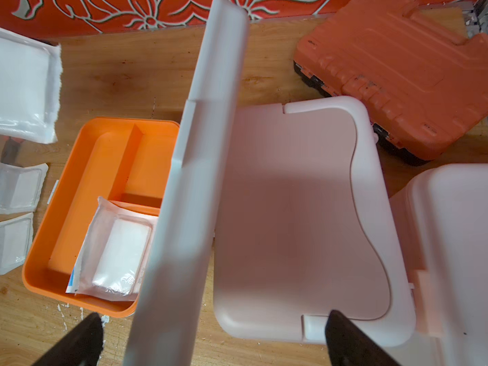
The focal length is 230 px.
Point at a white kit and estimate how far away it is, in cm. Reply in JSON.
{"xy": [479, 259], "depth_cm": 16.7}
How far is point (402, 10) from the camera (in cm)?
37.4
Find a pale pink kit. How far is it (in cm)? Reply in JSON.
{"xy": [291, 213], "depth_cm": 20.5}
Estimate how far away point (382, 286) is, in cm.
17.1
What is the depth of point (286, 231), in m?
0.200
